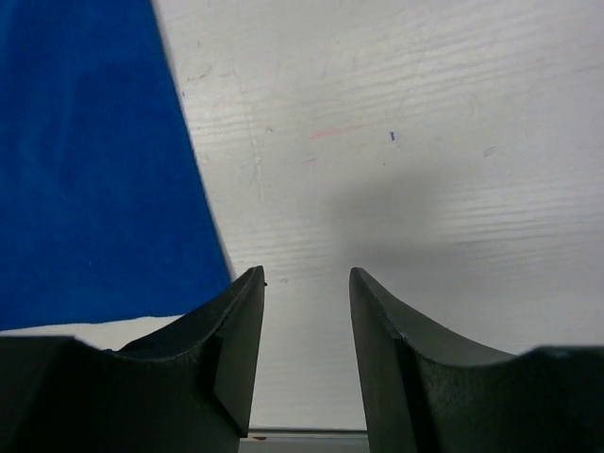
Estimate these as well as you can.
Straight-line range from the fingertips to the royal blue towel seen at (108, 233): 0.152 m.
